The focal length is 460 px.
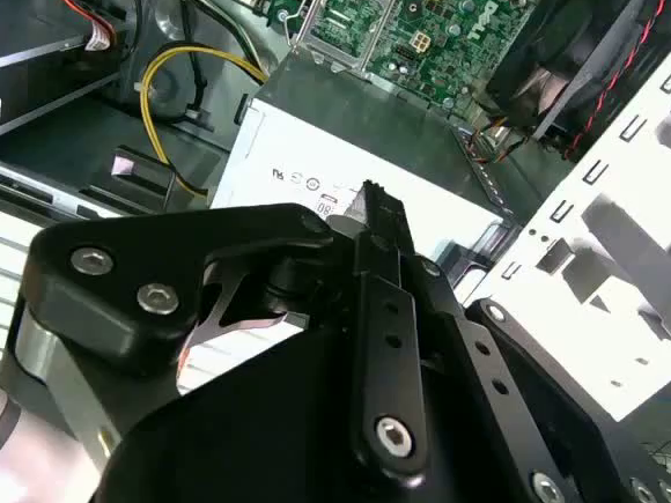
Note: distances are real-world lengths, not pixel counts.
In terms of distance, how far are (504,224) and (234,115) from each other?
9.01 inches

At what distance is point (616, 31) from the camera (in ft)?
0.578

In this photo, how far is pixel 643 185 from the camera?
0.374 meters

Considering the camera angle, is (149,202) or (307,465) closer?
(307,465)

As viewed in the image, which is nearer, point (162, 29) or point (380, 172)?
point (380, 172)

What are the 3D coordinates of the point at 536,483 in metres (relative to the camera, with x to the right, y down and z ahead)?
(0.028, 0.033, 0.065)

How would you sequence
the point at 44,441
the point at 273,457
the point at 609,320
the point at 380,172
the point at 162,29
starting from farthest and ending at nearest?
the point at 609,320 → the point at 44,441 → the point at 162,29 → the point at 380,172 → the point at 273,457

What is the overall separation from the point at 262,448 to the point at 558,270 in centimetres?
36.7

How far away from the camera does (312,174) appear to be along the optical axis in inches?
8.58

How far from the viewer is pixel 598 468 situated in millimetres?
82

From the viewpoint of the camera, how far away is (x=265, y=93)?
0.212m

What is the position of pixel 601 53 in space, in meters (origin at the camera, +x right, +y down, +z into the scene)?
(0.107, -0.080, 0.181)

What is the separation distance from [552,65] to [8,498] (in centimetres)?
51.1

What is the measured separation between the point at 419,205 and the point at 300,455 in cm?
17.2

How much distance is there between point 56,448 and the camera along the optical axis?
41.3 cm

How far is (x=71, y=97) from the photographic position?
282mm

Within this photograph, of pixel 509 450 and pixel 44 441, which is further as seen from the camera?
pixel 44 441

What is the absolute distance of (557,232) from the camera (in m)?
0.212

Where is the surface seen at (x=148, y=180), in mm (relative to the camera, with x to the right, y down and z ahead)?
(-93, -35, 229)

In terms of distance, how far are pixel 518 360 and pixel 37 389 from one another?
9.9cm

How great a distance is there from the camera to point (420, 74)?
0.324m

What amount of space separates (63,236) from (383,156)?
159 mm

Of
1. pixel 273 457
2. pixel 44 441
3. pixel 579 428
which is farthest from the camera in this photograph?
pixel 44 441
